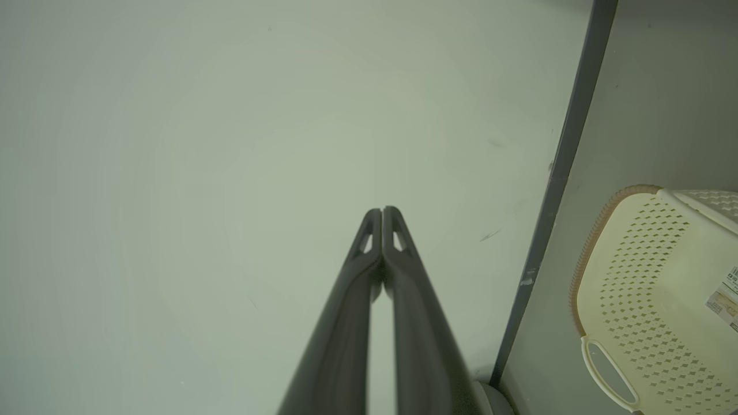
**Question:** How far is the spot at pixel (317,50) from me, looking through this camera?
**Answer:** 18.3 inches.

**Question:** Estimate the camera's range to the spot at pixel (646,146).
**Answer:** 18.3 inches.

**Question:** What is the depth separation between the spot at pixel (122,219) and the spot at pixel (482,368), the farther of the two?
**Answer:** 22.8 inches.

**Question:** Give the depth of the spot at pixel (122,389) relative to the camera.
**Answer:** 35.6 inches.

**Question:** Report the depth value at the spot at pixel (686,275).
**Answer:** 16.0 inches.

